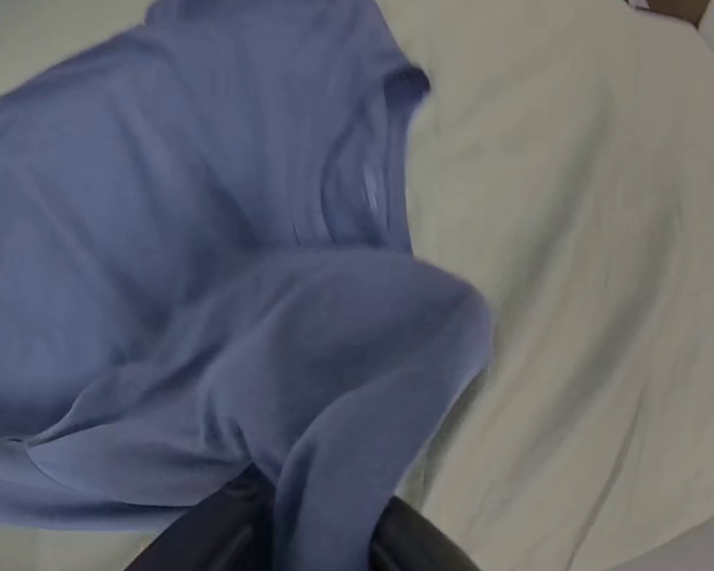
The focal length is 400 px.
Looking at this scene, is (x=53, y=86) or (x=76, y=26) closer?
(x=53, y=86)

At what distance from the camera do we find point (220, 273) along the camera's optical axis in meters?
0.220

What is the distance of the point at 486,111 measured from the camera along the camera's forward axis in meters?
0.252

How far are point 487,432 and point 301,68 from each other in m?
0.263

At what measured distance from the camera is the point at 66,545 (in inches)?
6.33

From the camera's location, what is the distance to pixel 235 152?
245 mm

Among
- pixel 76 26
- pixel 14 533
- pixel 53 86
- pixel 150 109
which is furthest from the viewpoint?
pixel 76 26

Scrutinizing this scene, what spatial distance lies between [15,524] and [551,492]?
1.048 ft

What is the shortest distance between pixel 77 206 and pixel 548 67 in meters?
0.374

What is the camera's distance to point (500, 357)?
19.6 cm

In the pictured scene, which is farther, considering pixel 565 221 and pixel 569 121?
pixel 569 121

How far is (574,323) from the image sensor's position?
0.659 feet

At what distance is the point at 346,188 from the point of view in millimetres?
228

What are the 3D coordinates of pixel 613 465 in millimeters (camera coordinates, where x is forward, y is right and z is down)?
(173, 139, 91)

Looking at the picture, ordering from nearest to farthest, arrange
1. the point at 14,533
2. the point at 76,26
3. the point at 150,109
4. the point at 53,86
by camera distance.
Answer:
the point at 14,533 < the point at 150,109 < the point at 53,86 < the point at 76,26

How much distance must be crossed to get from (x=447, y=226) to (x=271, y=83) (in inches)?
6.36

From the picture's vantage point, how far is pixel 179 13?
299 mm

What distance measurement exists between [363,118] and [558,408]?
0.204 meters

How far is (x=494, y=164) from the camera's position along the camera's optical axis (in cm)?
23.7

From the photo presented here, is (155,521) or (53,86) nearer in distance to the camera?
(155,521)

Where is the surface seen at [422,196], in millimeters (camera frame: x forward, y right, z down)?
(230, 39, -51)

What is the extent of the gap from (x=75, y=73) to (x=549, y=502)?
51.2cm

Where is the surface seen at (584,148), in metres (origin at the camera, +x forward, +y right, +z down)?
(0.241, 0.158, -0.093)
